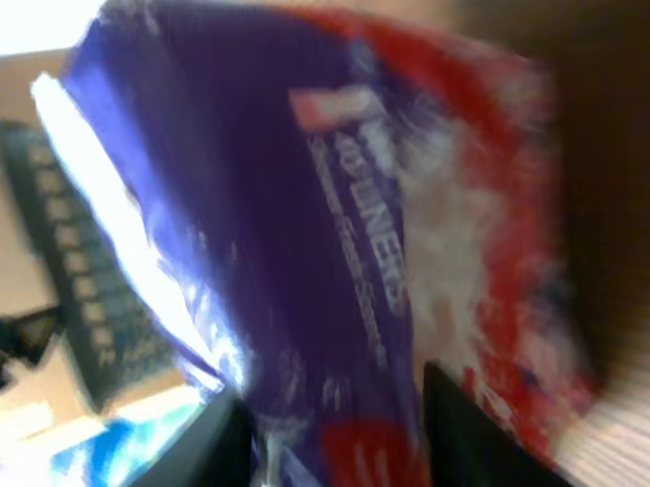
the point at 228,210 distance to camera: 2.6 inches
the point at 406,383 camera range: 2.9 inches
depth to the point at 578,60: 4.2 inches
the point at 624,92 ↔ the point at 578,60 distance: 0.6 inches
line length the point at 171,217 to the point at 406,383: 1.8 inches
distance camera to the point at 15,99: 35.1 inches
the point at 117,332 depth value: 23.8 inches
